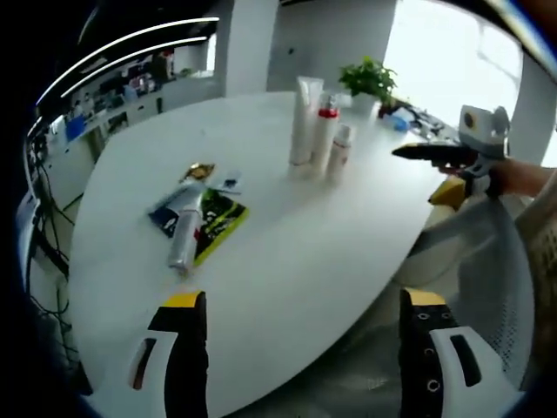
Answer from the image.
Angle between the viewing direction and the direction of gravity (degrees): 45°
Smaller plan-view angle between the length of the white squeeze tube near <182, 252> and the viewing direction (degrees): 7°
